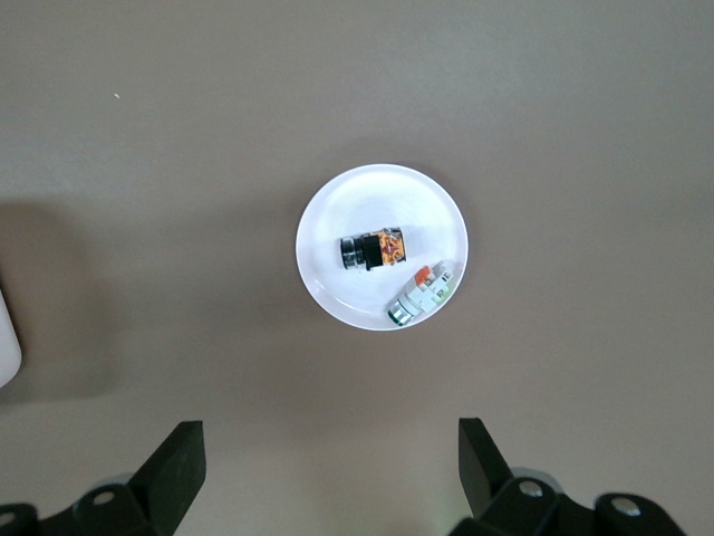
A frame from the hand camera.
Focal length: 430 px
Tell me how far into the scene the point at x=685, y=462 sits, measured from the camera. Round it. 0.56 meters
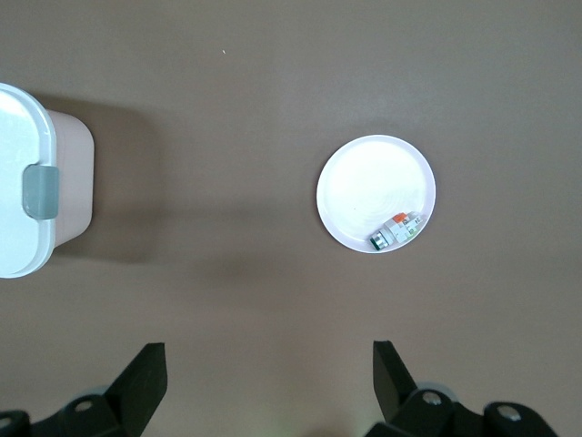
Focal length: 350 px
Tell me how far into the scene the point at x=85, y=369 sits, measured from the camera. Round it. 0.64 meters
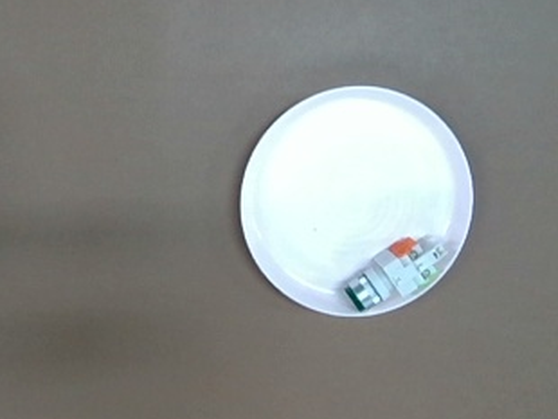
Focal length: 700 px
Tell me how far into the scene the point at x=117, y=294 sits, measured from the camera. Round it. 0.58 meters
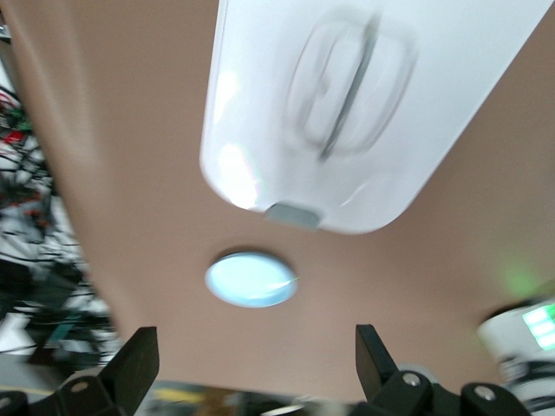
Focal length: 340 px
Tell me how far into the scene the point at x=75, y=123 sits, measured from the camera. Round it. 0.52 meters
